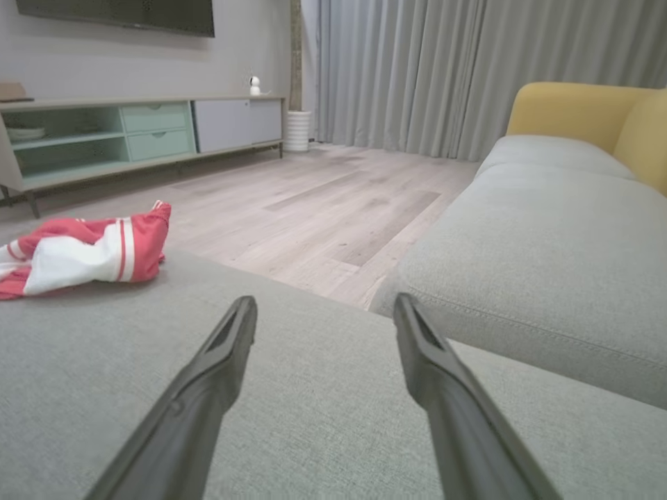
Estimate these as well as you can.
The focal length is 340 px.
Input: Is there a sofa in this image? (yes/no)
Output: yes
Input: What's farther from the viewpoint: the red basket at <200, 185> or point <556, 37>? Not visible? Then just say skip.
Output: skip
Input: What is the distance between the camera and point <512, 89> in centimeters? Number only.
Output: 307
